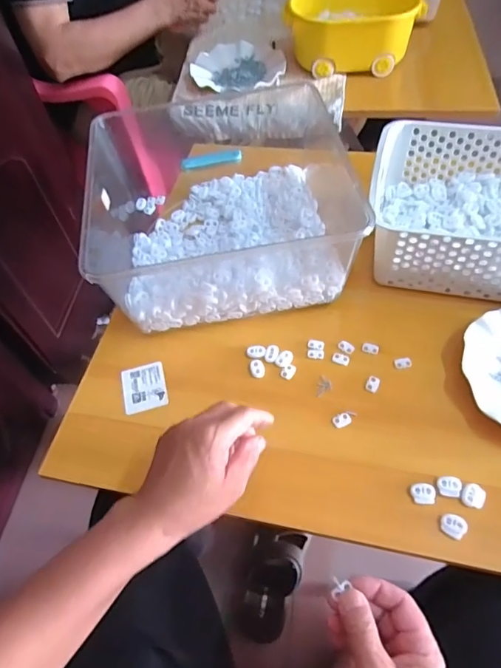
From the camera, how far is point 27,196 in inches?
35.41

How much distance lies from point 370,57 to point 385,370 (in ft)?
2.08

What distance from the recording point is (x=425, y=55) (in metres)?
0.90

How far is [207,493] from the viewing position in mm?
374

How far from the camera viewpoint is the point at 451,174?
62.5 cm

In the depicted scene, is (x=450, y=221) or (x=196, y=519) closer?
(x=196, y=519)

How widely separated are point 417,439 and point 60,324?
0.82m

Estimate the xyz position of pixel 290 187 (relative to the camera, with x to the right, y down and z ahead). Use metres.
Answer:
(0.057, -0.212, 0.663)

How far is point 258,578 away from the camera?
2.668 ft

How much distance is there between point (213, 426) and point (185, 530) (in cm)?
8.4

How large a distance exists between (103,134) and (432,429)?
1.818 feet

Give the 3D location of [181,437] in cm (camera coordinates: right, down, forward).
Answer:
(-5.9, 8.8, 39.1)

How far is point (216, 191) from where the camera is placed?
687 millimetres

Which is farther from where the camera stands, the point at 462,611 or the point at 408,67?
the point at 408,67

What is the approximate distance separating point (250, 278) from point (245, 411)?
190mm

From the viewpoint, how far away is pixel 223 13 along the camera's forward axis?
1068 mm

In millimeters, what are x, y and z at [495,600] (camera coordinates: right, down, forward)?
(224, 243, 419)

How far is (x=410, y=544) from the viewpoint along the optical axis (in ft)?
1.40

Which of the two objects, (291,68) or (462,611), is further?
(291,68)

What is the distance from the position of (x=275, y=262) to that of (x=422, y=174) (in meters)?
0.26

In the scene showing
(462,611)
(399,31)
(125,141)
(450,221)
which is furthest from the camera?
(125,141)

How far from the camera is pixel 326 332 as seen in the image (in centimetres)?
57.0

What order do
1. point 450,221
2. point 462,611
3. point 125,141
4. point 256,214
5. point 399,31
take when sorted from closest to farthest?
point 462,611 < point 450,221 < point 256,214 < point 399,31 < point 125,141
